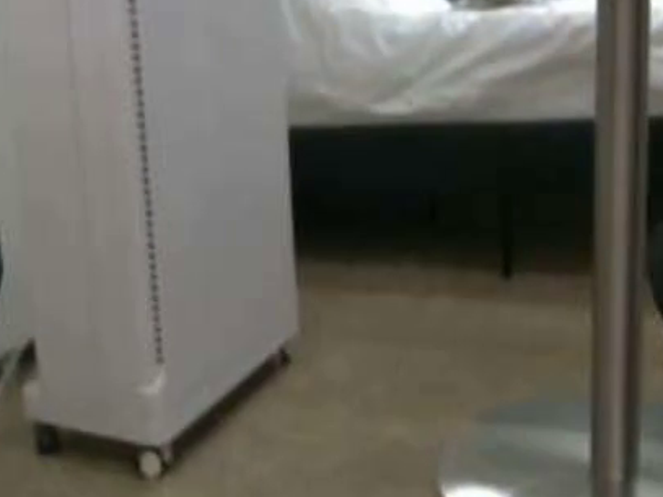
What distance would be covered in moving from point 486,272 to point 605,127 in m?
1.19

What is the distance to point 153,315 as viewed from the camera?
52.27 inches

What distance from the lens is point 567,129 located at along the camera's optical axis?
2223mm

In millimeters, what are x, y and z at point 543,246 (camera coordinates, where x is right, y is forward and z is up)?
(657, 2556, 5)

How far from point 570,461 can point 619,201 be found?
1.125 ft

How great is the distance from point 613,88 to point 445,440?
554 millimetres

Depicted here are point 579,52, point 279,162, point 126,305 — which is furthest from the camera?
point 579,52

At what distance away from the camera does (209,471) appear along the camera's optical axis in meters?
1.40

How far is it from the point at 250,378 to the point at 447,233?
46.49 inches

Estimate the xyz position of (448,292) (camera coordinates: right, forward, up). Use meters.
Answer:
(0.317, 2.229, -0.090)

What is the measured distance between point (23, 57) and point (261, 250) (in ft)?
1.85

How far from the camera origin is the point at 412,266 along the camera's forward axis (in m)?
2.44

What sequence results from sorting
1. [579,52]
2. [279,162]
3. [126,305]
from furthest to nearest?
1. [579,52]
2. [279,162]
3. [126,305]

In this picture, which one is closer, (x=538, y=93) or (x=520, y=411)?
(x=520, y=411)

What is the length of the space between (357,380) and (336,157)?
86.3 centimetres

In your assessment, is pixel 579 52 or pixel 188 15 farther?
pixel 579 52

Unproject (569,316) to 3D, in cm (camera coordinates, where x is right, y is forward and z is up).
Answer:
(57.6, 199.8, -12.5)

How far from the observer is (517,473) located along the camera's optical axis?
1310mm

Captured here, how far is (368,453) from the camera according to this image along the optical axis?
1.44 m

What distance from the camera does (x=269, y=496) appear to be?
132.4 centimetres

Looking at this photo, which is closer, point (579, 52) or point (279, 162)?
point (279, 162)

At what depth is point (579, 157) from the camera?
2.23 metres

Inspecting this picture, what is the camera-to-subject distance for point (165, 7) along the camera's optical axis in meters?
1.32
